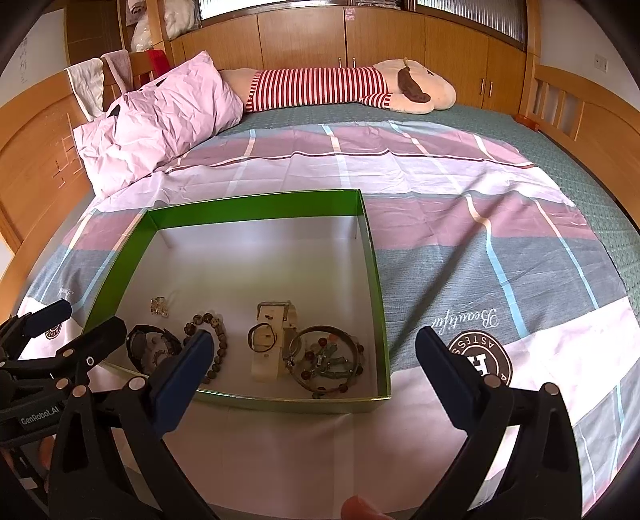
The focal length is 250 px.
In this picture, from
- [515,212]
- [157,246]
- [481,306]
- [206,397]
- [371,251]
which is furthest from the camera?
[515,212]

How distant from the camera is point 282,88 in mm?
755

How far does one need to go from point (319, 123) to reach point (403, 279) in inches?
22.80

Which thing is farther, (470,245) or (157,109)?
(157,109)

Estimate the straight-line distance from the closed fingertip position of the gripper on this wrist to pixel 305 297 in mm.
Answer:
126

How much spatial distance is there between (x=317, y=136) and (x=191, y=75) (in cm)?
49.3

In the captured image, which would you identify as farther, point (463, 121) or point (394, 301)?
point (463, 121)

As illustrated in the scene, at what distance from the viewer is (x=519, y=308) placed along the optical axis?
214mm

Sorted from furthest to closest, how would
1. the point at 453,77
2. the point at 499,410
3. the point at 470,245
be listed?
the point at 453,77
the point at 470,245
the point at 499,410

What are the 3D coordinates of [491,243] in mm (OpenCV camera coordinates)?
(246, -24, 281)

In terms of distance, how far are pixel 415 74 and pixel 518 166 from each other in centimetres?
52.4

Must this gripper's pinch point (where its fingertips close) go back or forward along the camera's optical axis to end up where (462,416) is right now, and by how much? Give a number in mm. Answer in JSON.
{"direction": "back", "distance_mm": 73}

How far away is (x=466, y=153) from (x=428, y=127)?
13.4 cm

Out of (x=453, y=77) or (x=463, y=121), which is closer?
(x=463, y=121)

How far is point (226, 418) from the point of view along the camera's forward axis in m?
0.173

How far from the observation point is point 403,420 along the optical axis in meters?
0.164

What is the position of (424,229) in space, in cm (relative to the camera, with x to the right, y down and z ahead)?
(14.6, -4.2, 30.8)

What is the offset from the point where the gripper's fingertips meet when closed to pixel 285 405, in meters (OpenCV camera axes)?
(-0.021, 0.056, 0.008)

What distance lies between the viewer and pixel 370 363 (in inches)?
7.47

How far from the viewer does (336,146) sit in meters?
0.506

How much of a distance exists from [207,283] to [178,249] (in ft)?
0.299

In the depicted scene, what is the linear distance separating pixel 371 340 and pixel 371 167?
0.350 m

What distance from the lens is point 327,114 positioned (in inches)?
27.87

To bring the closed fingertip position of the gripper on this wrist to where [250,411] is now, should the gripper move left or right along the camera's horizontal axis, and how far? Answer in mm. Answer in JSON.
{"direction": "left", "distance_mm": 58}

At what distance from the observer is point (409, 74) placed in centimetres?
66.2

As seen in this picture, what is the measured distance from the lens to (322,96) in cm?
78.2

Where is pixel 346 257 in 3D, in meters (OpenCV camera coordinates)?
(0.036, -0.004, 0.286)
